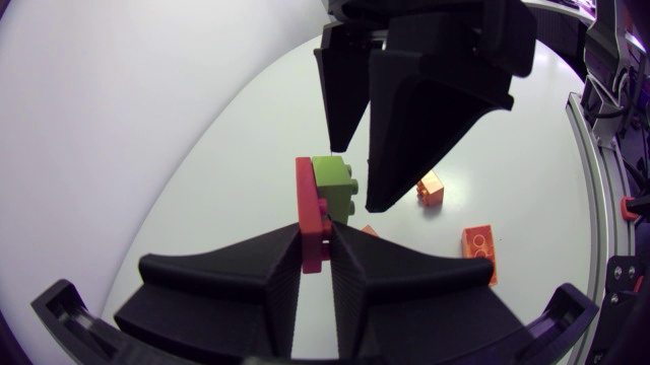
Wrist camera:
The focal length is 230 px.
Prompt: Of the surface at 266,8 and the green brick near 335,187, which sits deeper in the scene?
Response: surface at 266,8

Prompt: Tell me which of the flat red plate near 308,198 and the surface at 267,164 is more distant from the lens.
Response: surface at 267,164

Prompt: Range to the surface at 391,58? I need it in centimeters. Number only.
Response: 6.4

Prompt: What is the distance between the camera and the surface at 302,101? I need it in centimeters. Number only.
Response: 50.0

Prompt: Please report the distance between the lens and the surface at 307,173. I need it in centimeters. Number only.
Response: 15.5

